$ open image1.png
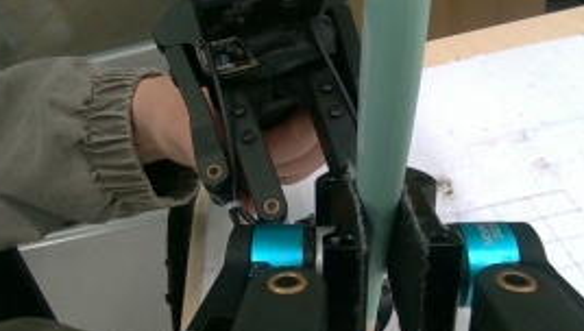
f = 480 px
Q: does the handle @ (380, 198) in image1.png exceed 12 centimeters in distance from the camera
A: No.
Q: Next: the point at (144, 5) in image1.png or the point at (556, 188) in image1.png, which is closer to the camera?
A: point at (556, 188) in image1.png
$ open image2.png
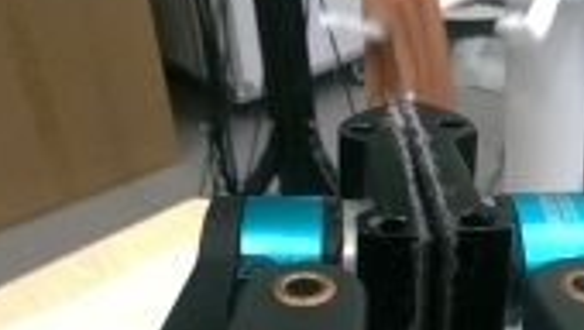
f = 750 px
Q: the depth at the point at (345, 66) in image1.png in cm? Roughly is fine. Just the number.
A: 18
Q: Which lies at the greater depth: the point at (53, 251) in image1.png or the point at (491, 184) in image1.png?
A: point at (53, 251) in image1.png
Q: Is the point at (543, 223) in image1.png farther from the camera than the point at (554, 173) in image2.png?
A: Yes.
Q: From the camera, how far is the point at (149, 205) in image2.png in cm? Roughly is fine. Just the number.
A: 211
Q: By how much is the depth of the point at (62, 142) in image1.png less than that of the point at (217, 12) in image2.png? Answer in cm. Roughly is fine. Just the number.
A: 130
